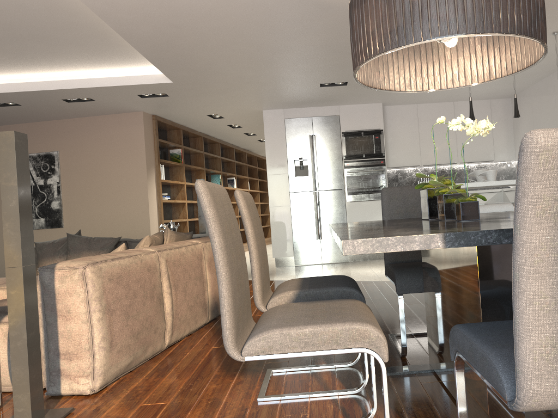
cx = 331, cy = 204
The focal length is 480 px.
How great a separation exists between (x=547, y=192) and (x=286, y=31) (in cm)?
390

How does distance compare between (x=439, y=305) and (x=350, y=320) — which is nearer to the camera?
(x=350, y=320)

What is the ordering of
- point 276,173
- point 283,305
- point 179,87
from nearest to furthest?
point 283,305 → point 179,87 → point 276,173

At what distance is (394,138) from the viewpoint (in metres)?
7.91

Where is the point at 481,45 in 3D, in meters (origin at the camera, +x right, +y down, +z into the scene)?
(0.56, -0.60, 1.81)

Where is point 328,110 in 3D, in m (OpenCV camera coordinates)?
(-0.04, -1.50, 7.63)

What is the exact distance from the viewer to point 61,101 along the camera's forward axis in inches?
247

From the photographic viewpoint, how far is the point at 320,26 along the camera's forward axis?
433 cm

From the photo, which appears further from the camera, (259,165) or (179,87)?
(259,165)

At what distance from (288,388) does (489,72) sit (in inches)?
69.1

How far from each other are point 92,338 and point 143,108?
17.1ft

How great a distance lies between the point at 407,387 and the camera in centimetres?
221

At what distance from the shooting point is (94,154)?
7.22 m

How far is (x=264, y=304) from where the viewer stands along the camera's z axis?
7.20 feet

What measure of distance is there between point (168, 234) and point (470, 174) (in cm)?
289

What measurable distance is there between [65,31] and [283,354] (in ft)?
14.3

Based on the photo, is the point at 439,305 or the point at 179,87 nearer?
the point at 439,305

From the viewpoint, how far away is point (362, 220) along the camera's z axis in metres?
7.61

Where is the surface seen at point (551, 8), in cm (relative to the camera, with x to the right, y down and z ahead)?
(196, -174, 427)

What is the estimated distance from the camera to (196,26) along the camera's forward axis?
13.6ft

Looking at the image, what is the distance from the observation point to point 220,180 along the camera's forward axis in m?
10.1

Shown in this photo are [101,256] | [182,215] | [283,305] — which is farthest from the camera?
[182,215]

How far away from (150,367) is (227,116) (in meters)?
5.70
